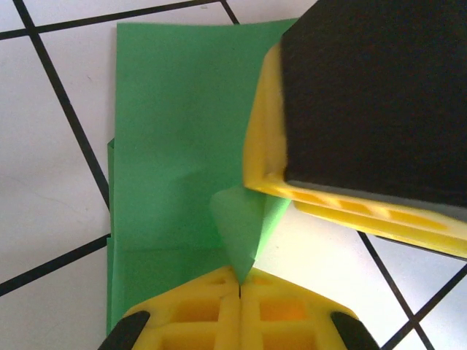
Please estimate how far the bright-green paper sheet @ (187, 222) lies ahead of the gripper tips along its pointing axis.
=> 1.2 inches.
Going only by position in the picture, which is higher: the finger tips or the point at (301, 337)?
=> The finger tips.
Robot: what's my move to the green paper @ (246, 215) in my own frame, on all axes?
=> 0.1 inches to the right, 1.0 inches up and 0.1 inches forward.
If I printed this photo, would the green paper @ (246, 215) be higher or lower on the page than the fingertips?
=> Higher.
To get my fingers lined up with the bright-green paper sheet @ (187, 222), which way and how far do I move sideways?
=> 0.8 inches to the left.
